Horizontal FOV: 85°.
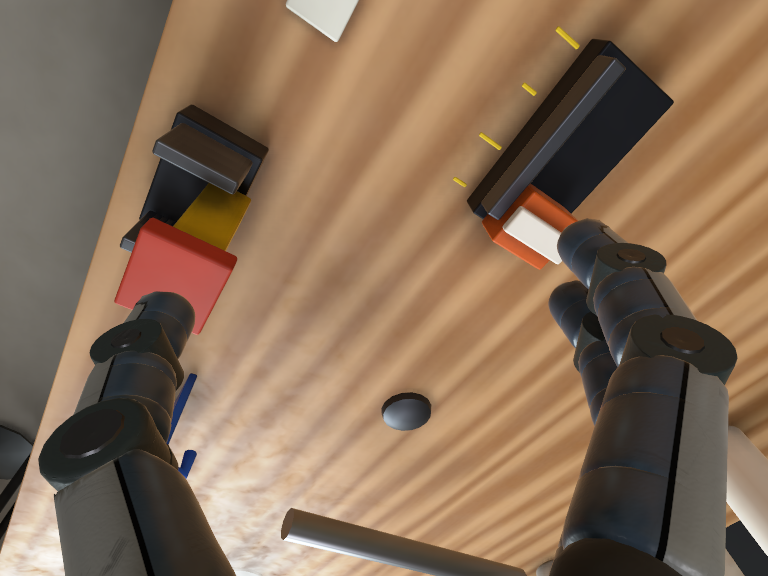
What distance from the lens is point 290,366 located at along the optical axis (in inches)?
17.44

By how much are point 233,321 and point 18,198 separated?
1.203 metres

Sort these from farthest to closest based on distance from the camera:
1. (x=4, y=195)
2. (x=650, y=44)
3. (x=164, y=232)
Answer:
1. (x=4, y=195)
2. (x=650, y=44)
3. (x=164, y=232)

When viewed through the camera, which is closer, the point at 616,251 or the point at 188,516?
the point at 188,516

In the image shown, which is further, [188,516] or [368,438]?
[368,438]

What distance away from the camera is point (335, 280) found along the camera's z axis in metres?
0.387

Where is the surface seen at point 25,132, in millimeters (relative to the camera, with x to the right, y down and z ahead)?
(-926, -402, 1082)

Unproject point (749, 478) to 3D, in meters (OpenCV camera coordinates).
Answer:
(0.427, 0.222, 0.489)

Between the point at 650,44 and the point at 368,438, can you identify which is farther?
the point at 368,438

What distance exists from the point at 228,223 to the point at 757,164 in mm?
423

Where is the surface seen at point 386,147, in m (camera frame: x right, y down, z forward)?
(0.002, -0.108, 0.323)

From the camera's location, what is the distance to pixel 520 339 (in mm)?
442

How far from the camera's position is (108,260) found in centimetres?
36.1

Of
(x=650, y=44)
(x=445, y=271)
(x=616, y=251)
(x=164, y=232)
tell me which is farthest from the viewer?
(x=445, y=271)

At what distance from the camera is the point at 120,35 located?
979mm

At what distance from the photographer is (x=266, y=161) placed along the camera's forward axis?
323 millimetres

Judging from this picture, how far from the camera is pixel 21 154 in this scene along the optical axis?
111.1cm

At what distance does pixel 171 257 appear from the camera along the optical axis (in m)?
0.208

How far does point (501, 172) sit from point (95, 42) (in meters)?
1.127

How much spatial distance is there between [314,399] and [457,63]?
0.360 m

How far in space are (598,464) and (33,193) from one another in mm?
1530

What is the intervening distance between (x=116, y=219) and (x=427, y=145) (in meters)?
0.258

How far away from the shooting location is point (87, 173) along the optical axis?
3.769 feet
